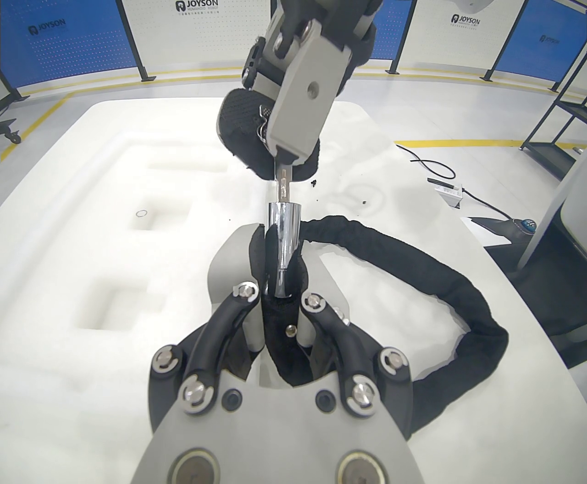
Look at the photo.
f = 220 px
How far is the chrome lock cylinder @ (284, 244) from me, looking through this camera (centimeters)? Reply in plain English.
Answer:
The camera is separated from the chrome lock cylinder @ (284, 244) by 11.6 centimeters.
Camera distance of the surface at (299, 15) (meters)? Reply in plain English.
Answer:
The surface at (299, 15) lies at roughly 0.081 meters from the camera.
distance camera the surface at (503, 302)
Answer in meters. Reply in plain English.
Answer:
In camera coordinates, the surface at (503, 302) has a depth of 0.208 meters.
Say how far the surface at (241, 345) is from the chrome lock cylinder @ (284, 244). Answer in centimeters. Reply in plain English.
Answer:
A string stretched from the surface at (241, 345) to the chrome lock cylinder @ (284, 244) would measure 5.3 centimeters.
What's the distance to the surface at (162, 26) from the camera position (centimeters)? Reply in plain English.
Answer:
From the viewpoint of this photo, the surface at (162, 26) is 207.1 centimeters away.
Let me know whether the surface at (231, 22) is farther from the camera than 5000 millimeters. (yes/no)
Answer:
no
